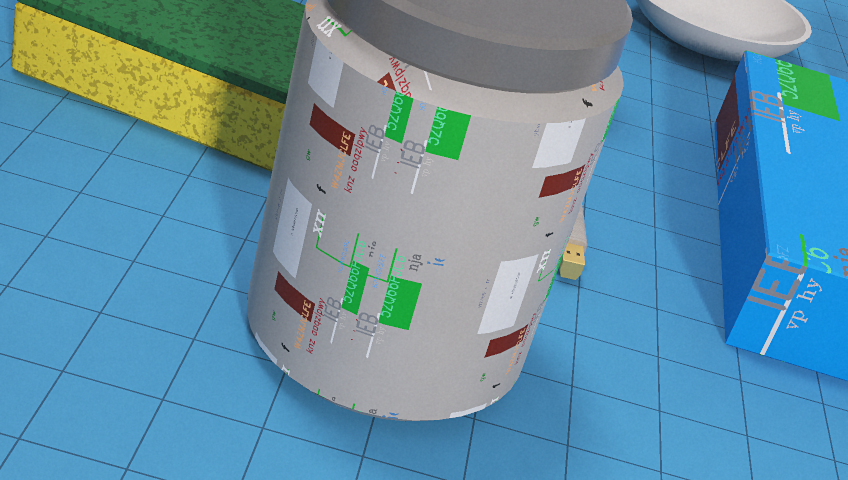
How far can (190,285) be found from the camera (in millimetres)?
387

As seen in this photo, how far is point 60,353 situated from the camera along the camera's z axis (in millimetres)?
347

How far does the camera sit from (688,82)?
61.6 centimetres

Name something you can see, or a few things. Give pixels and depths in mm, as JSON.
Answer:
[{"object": "bowl", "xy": [730, 21], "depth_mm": 689}, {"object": "box", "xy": [785, 213], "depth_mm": 435}]

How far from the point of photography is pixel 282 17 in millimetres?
482

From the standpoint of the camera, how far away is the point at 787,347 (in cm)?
42.6

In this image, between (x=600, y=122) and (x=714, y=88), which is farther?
(x=714, y=88)

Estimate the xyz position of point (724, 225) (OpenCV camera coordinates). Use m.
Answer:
(0.118, -0.006, 0.489)

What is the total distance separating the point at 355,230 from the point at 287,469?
67 millimetres

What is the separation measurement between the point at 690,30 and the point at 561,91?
0.339m

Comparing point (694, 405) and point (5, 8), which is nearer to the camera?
point (694, 405)

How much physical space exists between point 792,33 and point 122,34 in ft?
1.237

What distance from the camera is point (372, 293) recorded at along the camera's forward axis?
0.327 m

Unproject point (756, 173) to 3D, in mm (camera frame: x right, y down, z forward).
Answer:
(123, -25, 461)

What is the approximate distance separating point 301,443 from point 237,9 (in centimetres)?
20.3

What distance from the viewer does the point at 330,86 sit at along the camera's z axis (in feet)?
1.017

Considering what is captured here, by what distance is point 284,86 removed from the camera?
0.435m

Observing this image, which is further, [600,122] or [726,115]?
[726,115]
